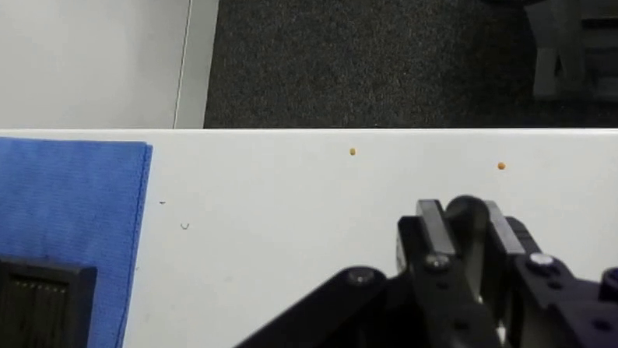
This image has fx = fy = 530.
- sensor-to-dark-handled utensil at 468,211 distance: 6in
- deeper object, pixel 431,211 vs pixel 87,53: pixel 87,53
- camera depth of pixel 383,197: 14in
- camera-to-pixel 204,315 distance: 16in
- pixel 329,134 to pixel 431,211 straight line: 9in
